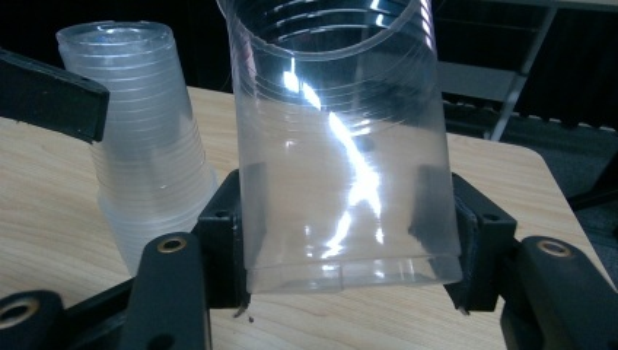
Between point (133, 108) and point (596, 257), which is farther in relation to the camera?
point (596, 257)

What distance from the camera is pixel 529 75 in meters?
1.848

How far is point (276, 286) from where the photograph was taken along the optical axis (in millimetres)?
68

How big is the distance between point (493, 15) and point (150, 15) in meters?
1.695

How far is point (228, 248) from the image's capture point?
72 millimetres

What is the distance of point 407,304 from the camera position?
245 mm

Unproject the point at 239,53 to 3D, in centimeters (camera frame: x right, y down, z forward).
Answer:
(-1.7, -2.9, 7.7)

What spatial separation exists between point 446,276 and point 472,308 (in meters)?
0.017

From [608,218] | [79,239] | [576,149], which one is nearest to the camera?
[79,239]

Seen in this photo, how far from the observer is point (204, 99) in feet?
1.768

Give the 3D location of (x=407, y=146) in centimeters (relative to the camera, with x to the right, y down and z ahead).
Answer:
(2.2, -0.6, 7.1)

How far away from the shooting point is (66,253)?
26.7 centimetres

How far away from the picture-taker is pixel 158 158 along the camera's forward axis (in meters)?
0.165

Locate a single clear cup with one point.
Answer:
[343,146]

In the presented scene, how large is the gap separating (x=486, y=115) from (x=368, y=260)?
221.3 cm

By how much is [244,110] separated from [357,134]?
28mm

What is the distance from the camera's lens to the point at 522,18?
1.618 m

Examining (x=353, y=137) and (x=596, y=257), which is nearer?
(x=353, y=137)
